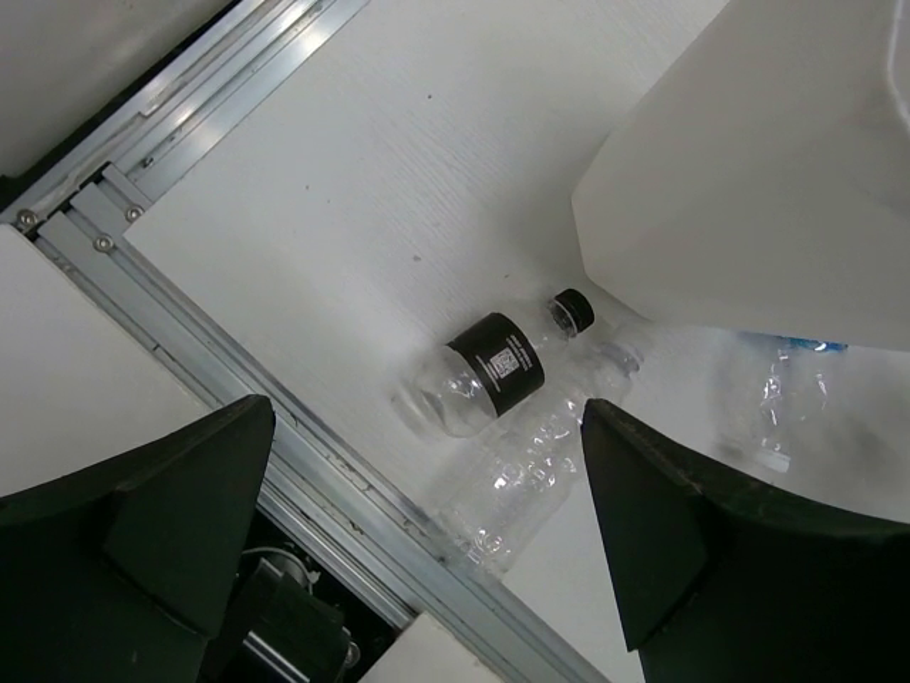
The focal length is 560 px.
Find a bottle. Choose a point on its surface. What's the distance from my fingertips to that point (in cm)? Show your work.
Where the fingertips would meet: pixel (424, 409), depth: about 14.9 cm
Bottle: pixel (472, 380), depth: about 36.1 cm
Ahead = object depth - fingertip depth = 36.1 - 14.9 = 21.2 cm
Right of the fingertips: about 2.4 cm
Down from the fingertips: about 0.5 cm
Straight-line distance = sqrt(ahead^2 + right^2 + down^2) = sqrt(21.2^2 + 2.4^2 + 0.5^2) = 21.3 cm
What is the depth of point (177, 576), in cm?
9.9
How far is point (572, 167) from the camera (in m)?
0.431
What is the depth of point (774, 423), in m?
0.467
